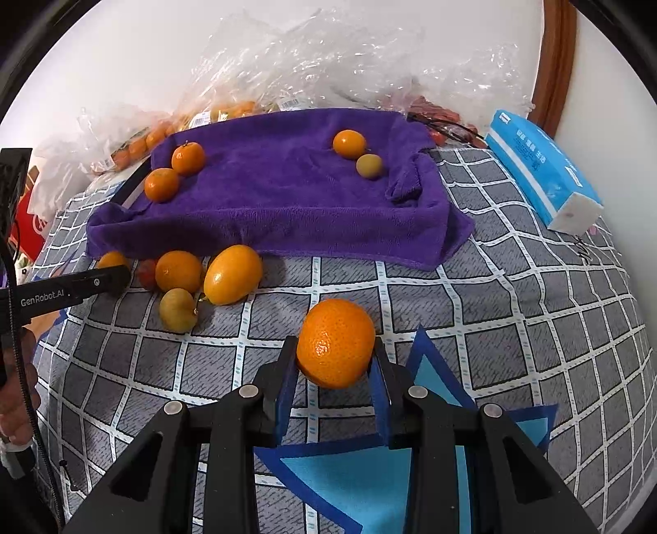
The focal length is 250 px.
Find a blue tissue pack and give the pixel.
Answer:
[542,173]

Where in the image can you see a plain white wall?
(164,49)

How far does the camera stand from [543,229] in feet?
0.579

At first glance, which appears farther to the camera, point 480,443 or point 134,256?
point 134,256

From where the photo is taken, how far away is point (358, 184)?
0.212 meters

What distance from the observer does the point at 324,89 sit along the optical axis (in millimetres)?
269

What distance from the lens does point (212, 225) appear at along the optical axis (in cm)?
15.5

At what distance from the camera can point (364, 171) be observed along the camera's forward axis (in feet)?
0.692

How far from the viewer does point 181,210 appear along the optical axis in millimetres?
208

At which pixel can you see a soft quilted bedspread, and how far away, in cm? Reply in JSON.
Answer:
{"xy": [513, 329], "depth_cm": 12.4}

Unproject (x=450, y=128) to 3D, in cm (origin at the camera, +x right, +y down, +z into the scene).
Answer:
(15.7, -20.4, 27.1)

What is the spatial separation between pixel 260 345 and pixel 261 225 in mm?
74

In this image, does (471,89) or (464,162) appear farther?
(471,89)

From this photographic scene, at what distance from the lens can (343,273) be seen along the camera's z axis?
162 millimetres

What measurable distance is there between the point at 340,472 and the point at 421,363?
0.233 feet

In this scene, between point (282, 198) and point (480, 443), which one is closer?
point (480, 443)

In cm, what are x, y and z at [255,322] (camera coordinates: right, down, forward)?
(-4.7, 2.6, 14.6)

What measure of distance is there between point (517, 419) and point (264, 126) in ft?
1.229

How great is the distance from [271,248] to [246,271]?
0.097ft

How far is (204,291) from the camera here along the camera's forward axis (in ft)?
0.471
